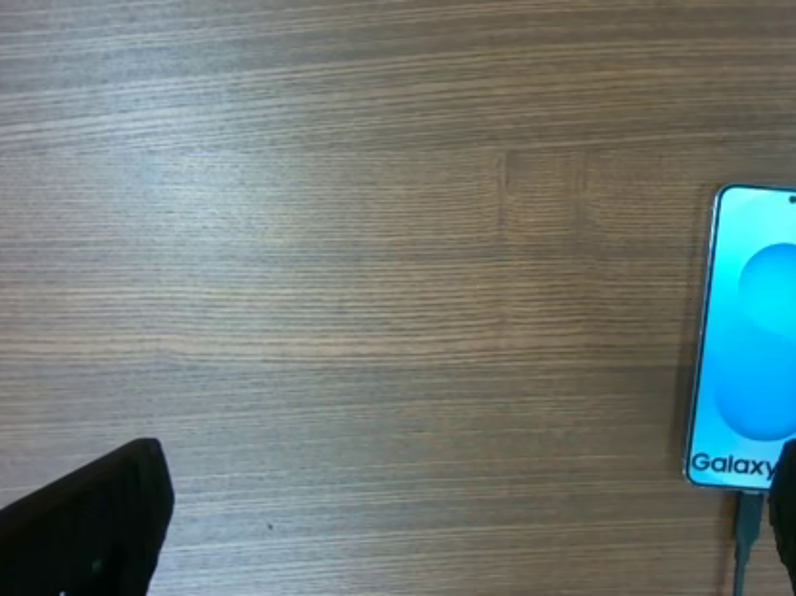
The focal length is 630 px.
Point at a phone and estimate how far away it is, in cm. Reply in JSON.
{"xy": [787, 241], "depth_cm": 28.6}
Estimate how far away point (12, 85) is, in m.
0.286
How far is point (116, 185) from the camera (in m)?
0.290
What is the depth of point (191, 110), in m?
0.287
